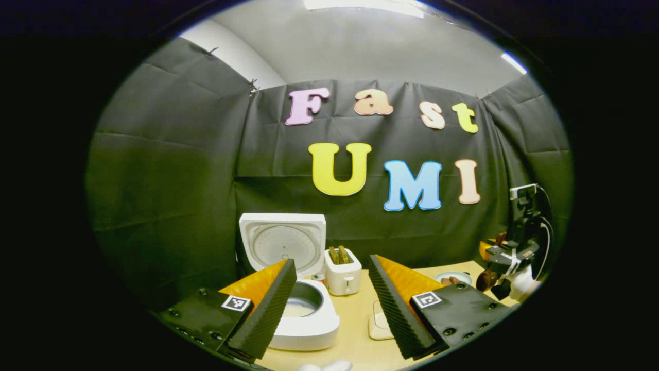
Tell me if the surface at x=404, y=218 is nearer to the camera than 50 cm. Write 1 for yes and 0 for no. 0
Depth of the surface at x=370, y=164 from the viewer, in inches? 36.3 in, roughly.
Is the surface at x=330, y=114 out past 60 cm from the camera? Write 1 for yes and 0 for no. 1
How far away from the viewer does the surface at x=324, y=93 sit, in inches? I'd say 39.5 in.
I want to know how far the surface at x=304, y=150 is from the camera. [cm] 97.7 cm.
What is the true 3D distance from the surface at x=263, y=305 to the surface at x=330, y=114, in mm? Best guess: 1103 mm.
